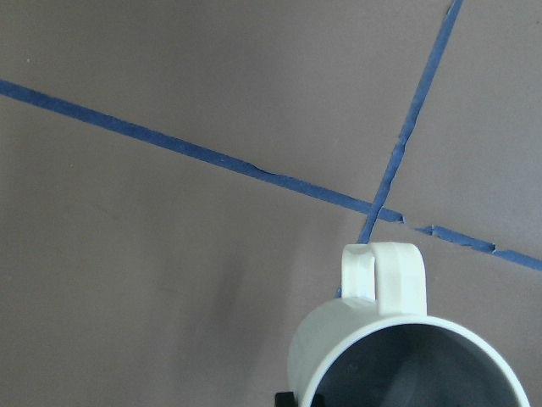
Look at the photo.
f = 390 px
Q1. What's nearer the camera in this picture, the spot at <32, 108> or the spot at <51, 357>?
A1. the spot at <32, 108>

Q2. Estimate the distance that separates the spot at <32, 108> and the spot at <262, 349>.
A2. 26.3cm

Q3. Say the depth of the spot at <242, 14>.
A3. 28.4cm

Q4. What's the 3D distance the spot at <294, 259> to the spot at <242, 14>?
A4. 19.3cm

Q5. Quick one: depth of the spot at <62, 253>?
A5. 30.4cm

